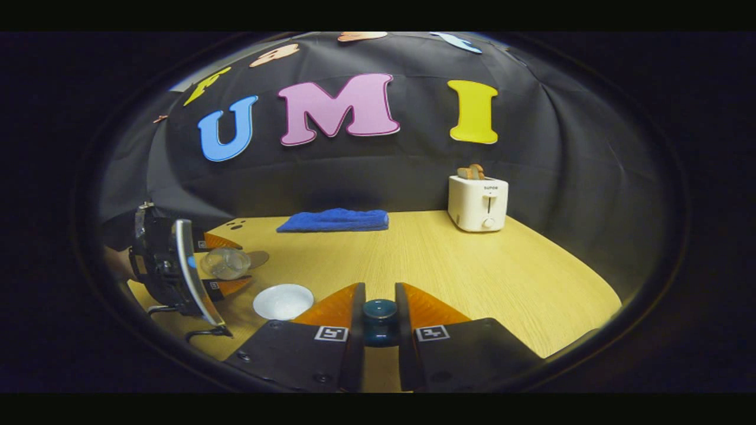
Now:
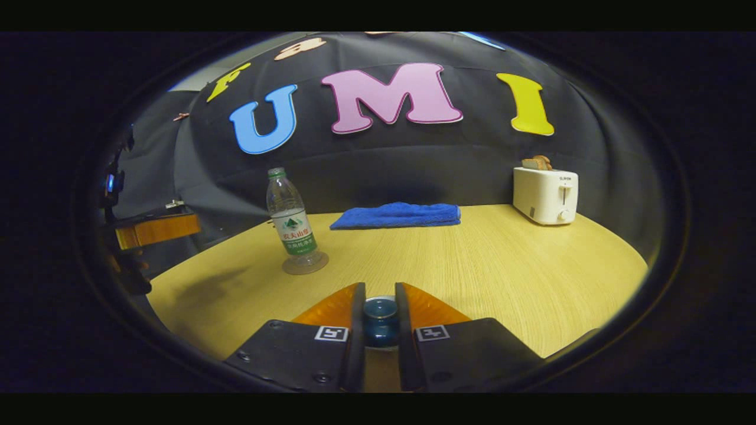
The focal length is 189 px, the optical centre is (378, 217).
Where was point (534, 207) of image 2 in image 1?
[459, 215]
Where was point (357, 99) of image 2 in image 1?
[305, 112]
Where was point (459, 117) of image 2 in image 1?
[396, 129]
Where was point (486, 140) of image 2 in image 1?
[422, 150]
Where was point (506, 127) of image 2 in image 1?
[444, 137]
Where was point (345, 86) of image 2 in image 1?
[297, 99]
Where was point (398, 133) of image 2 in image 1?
[338, 144]
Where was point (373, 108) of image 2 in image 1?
[318, 121]
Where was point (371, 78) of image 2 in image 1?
[321, 91]
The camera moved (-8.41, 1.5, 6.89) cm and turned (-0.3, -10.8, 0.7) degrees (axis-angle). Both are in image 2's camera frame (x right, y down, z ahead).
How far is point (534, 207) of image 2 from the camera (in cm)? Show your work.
Match in image 1: (459, 215)
Lens distortion: too large to triangulate
Depth ≈ 36.7 cm
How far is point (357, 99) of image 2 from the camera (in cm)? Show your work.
Match in image 1: (305, 112)
Lens distortion: too large to triangulate
Depth ≈ 46.6 cm
